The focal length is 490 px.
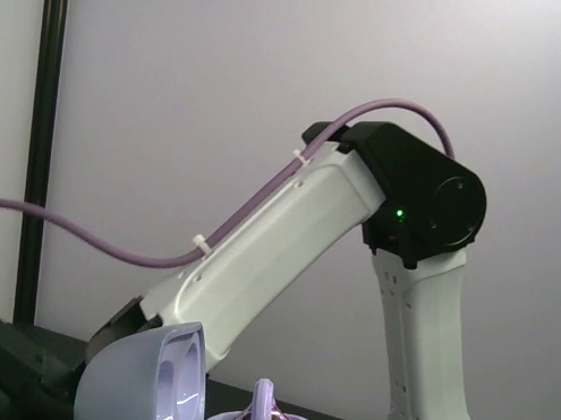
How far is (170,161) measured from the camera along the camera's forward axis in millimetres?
875

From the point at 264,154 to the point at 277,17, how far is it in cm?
22.3

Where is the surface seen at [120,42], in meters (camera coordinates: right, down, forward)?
(-0.290, -0.303, 0.890)

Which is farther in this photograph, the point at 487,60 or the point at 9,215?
the point at 9,215

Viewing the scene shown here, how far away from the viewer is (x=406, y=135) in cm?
33.9

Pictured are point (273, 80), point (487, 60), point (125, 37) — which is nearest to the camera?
point (487, 60)

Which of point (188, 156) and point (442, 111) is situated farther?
point (188, 156)

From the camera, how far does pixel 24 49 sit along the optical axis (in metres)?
0.862

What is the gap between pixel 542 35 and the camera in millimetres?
728

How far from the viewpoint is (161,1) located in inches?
34.21

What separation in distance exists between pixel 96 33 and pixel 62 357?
58.2cm

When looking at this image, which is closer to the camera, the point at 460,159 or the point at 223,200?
the point at 460,159

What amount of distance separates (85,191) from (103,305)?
21.9cm

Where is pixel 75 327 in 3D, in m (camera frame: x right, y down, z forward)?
(-0.403, 0.231, 0.937)

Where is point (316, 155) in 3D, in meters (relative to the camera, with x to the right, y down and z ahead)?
(0.025, -0.038, 0.355)

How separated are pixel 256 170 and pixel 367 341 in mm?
336

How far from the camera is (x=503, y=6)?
0.740 metres

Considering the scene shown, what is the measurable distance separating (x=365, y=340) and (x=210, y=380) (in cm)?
26.6

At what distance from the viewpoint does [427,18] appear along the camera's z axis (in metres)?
0.766

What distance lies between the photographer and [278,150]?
0.827 meters

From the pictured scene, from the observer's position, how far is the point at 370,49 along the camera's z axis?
0.787 metres

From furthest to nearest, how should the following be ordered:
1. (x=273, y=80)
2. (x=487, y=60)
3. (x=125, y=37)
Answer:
1. (x=125, y=37)
2. (x=273, y=80)
3. (x=487, y=60)

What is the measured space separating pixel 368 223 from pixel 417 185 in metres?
0.070
